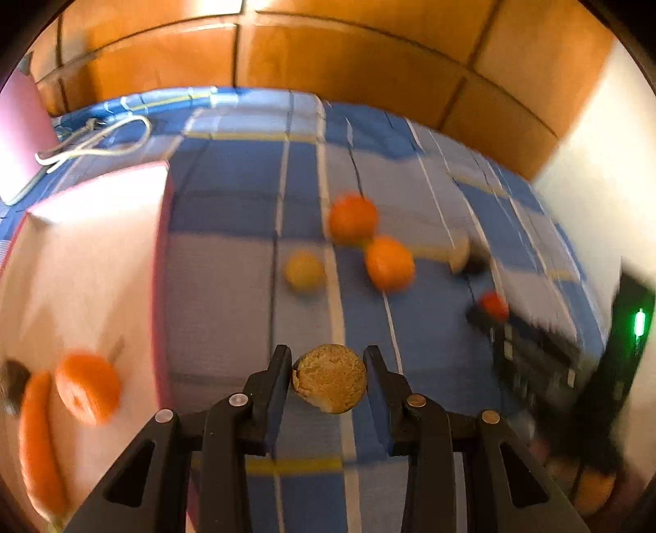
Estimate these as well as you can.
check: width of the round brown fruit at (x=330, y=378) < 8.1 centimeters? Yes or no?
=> Yes.
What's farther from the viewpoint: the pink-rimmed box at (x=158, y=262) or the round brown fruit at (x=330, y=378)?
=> pink-rimmed box
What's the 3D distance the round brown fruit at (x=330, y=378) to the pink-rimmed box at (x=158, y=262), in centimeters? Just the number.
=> 12
